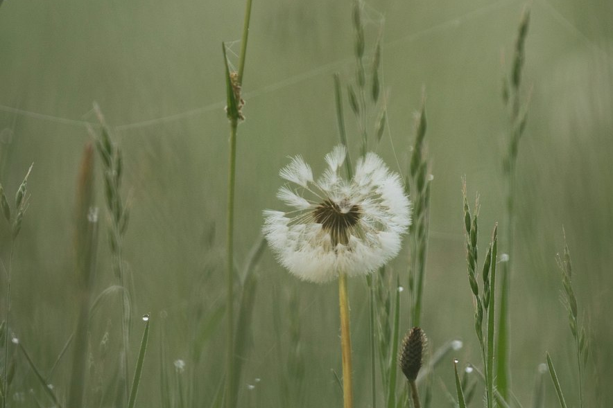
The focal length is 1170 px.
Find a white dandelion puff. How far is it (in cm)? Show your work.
Position in the image: (338, 218)
Edge pixels: (268, 242), (406, 195)
Size in the image = √((406 − 268)² + (242 − 195)²) = 146 px
Actual size ≈ 4.4 cm
Distance = focal length × actual size ÷ size in the image = 1170 × 4.4 ÷ 146 = 35.3 cm
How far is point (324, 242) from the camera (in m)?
0.35
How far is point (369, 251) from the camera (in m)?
0.35
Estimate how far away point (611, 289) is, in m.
0.31
